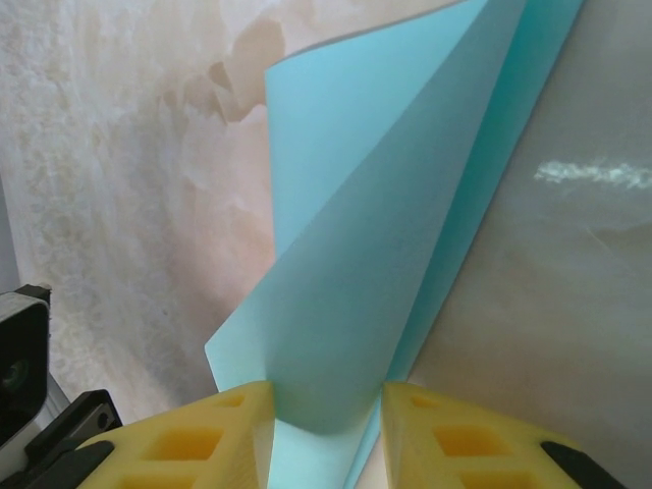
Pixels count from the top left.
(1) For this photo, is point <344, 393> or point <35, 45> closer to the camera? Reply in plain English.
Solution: In the comparison between point <344, 393> and point <35, 45>, the closer to the camera is point <344, 393>.
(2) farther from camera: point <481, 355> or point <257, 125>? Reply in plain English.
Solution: Comparing point <481, 355> with point <257, 125>, the object at greater depth is point <257, 125>.
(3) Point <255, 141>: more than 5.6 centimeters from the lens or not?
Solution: Yes.
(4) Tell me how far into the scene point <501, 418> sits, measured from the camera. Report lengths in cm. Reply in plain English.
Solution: Along the camera's viewing axis, point <501, 418> is 7.1 centimeters out.
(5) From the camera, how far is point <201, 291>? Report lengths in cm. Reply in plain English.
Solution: In camera coordinates, point <201, 291> has a depth of 17.1 centimeters.
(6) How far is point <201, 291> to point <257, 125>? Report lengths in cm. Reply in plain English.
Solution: Measured in 3D, the distance from point <201, 291> to point <257, 125> is 7.9 centimeters.
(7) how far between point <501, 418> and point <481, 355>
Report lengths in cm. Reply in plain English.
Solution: As the crow flies, point <501, 418> to point <481, 355> is 1.8 centimeters.
